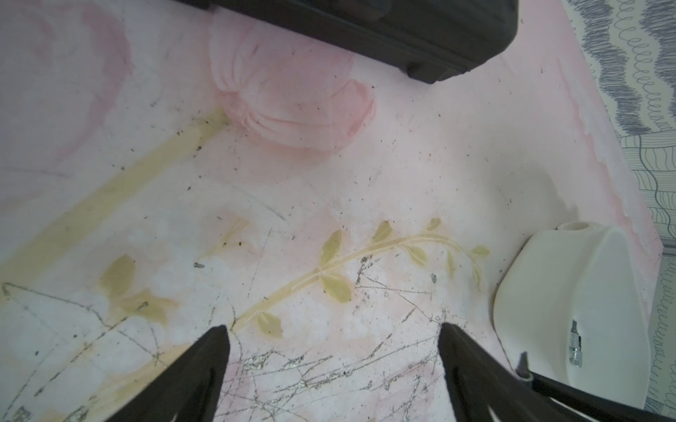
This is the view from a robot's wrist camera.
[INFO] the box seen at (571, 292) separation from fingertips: 223 millimetres.
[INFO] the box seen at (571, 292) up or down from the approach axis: Down.
